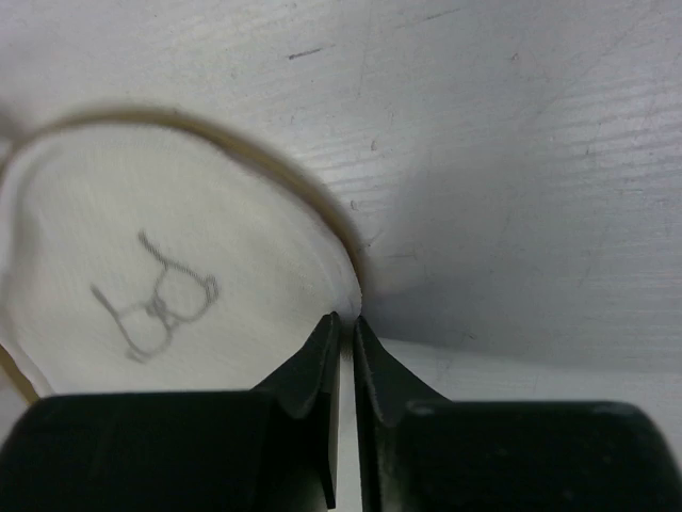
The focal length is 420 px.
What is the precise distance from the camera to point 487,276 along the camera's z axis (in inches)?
4.89

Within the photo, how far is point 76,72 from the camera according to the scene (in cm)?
13.4

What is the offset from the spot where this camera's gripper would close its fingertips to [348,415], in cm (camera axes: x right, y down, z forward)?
(0.1, 4.6, 2.5)

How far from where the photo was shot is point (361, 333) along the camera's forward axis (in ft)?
0.41

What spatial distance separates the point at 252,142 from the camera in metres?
0.13

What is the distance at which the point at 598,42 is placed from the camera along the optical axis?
0.09 metres

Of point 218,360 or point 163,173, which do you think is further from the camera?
point 218,360

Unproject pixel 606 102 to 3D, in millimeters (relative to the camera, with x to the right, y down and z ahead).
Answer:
(58, -36, 93)

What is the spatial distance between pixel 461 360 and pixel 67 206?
15.8cm

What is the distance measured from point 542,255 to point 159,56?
0.12m

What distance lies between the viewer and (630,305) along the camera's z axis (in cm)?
11.5

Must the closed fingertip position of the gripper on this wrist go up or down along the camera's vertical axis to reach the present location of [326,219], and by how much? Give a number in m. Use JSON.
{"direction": "up", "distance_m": 0.032}

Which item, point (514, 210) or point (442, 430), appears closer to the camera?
point (442, 430)

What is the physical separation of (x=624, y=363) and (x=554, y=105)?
0.263 ft

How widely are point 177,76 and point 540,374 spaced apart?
147 millimetres

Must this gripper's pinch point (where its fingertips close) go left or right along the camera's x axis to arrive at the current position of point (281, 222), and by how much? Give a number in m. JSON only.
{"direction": "left", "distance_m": 0.020}

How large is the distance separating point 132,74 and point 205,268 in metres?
0.07

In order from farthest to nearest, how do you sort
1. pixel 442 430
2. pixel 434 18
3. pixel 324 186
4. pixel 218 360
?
pixel 218 360 → pixel 324 186 → pixel 434 18 → pixel 442 430

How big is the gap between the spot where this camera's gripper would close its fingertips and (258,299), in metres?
0.03

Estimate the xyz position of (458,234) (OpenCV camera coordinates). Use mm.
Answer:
(31, -8, 120)

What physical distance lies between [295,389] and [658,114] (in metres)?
0.10

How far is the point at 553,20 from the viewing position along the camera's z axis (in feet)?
0.29

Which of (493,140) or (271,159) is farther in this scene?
(271,159)

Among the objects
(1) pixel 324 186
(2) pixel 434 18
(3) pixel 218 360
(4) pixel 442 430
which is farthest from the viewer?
(3) pixel 218 360

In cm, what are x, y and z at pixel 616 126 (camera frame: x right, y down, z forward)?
(6.1, -3.1, 9.5)

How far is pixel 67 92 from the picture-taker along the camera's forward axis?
0.456ft

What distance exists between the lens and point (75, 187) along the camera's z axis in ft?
0.51
